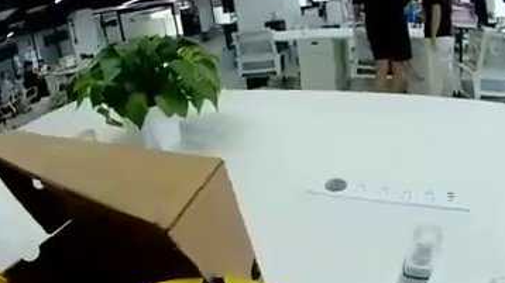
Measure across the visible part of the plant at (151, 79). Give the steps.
Actual span ≈ 36.6 cm
Edge pixels: (75, 98), (218, 63)
Span in pixels = √((218 − 75)² + (98 − 63)²) = 147 px
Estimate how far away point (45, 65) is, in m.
5.553
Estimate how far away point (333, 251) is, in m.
0.355
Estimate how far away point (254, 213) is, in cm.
46.7
